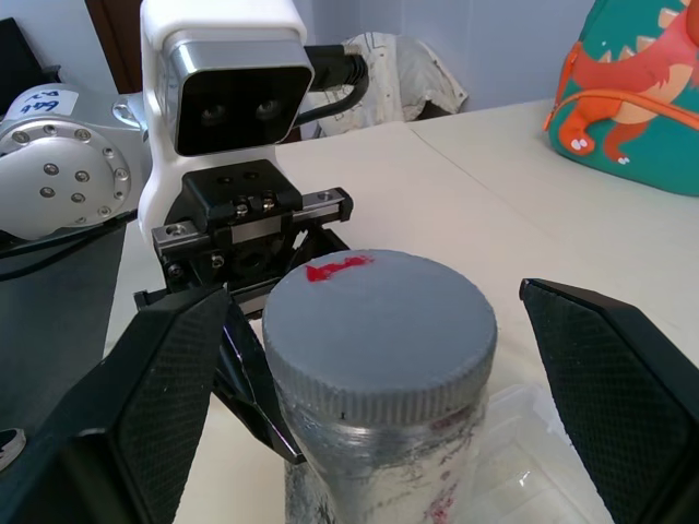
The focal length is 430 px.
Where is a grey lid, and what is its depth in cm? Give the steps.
Location: (379, 337)
Endpoints: (264, 337), (496, 337)
Apparent size = 496 - 264 = 232 px
True size: about 4.5 cm
Distance = focal length * true size / apparent size = 430 * 4.5 / 232 = 8.3 cm
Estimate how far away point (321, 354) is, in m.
0.078
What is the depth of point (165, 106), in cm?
13.0
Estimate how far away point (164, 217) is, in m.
0.164
